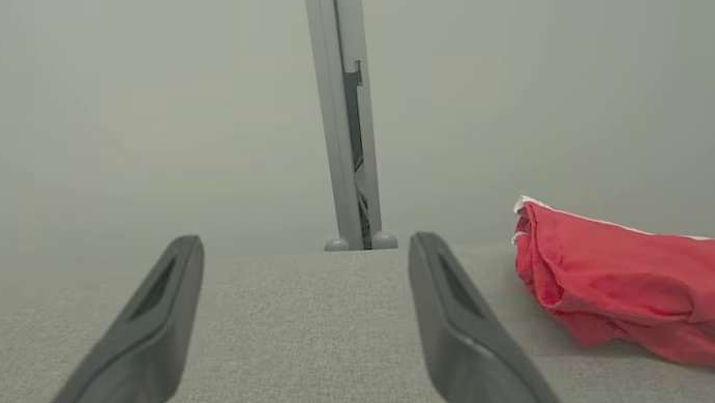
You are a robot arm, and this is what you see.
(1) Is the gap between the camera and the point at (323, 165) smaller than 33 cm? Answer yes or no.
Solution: No
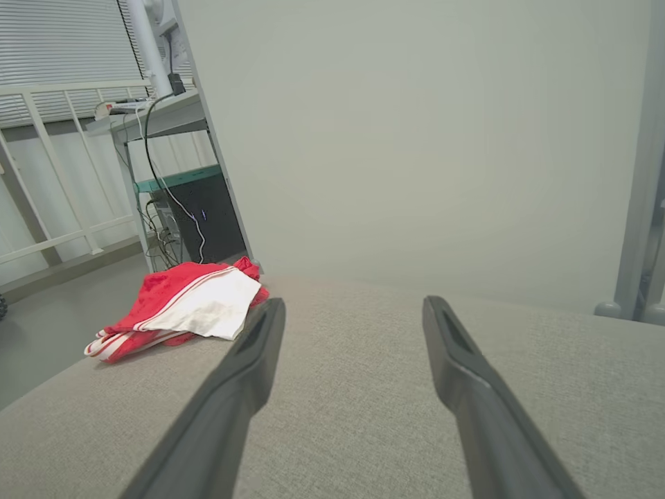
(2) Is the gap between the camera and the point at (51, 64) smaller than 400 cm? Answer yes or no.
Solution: Yes
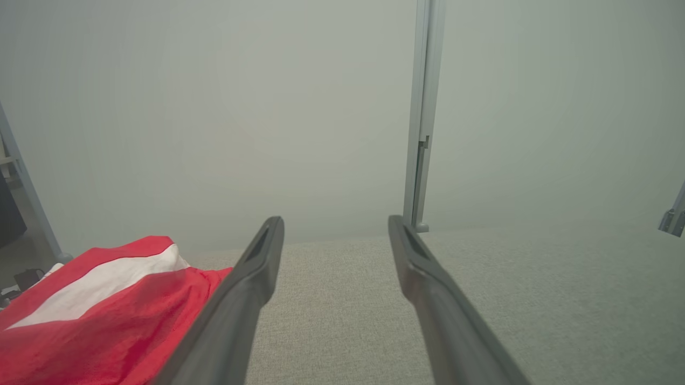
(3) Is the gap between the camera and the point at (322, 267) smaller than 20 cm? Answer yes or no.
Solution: No
